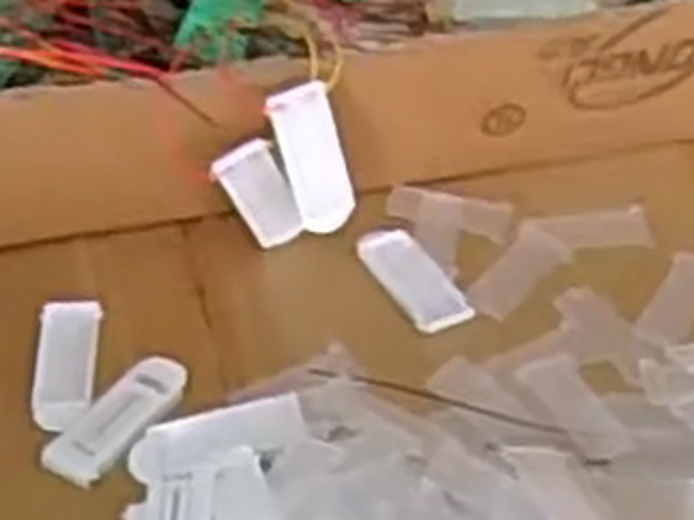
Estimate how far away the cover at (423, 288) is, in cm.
57.4
